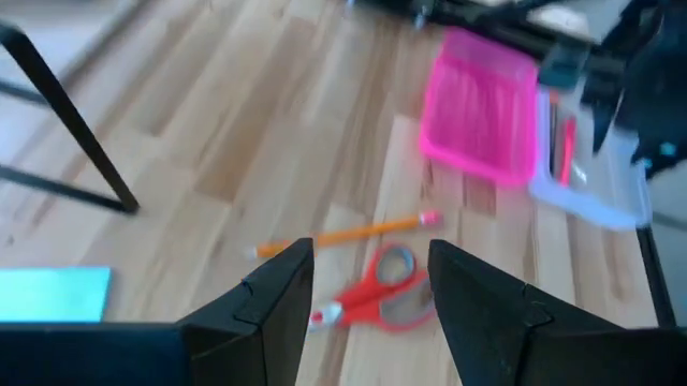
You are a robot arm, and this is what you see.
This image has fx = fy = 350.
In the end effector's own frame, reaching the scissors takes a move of 3 cm to the right, 14 cm down and 16 cm forward.
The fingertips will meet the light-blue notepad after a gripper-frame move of 23 cm to the left, 10 cm down and 12 cm forward.
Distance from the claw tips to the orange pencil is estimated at 26 cm.
